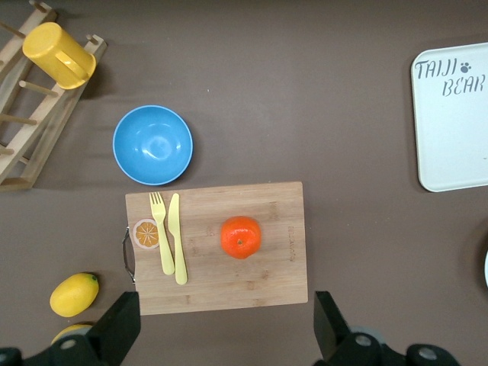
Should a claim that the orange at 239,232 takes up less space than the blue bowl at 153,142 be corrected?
No
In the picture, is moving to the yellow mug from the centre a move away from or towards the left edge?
Towards
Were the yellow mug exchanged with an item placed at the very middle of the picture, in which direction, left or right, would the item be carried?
Left
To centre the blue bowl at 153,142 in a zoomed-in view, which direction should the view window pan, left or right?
Left
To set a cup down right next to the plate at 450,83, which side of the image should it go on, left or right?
Right
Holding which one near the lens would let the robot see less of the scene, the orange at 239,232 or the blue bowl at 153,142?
The blue bowl
